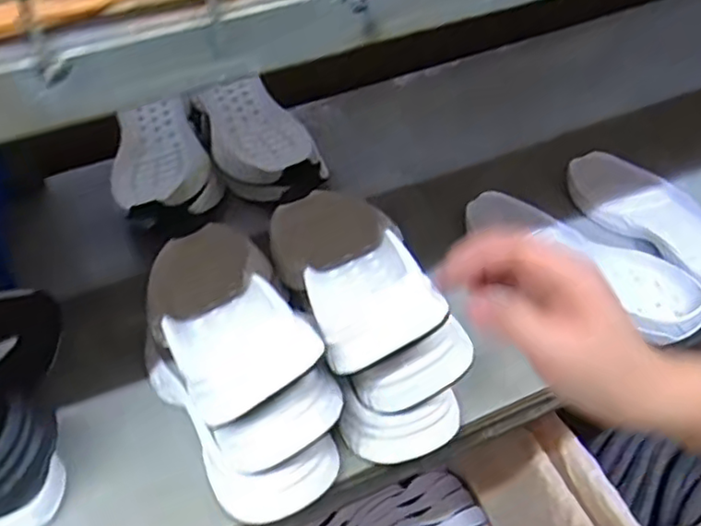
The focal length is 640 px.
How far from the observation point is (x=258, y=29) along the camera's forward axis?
0.279 m

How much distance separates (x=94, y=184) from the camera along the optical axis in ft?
3.131

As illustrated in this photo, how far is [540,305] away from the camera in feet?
1.037

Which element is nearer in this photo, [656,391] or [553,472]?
[656,391]

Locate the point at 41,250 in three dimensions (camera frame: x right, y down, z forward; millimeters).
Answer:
(-452, -18, 936)

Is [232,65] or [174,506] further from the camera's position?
[174,506]

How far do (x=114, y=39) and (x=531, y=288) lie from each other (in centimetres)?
21.9

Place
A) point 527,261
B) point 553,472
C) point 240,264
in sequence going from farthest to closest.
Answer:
1. point 553,472
2. point 240,264
3. point 527,261

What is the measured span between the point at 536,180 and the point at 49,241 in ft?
2.302

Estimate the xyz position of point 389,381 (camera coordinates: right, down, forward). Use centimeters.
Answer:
(3.0, 9.0, 48.2)

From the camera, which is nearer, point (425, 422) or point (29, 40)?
point (29, 40)

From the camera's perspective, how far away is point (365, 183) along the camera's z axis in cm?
101.2

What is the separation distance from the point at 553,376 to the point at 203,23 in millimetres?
235

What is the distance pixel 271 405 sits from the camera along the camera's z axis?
17.78 inches

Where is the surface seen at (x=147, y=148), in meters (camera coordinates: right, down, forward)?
(-0.263, -0.148, 0.828)

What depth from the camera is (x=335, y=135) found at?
1003 millimetres

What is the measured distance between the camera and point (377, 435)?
19.91 inches

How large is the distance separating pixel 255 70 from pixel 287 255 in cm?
33.7

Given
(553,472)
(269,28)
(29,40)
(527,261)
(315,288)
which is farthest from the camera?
(553,472)

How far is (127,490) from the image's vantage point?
520mm

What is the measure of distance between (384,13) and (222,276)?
12.68 inches

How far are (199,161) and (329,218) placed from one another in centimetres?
25.2

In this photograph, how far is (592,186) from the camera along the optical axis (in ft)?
2.487
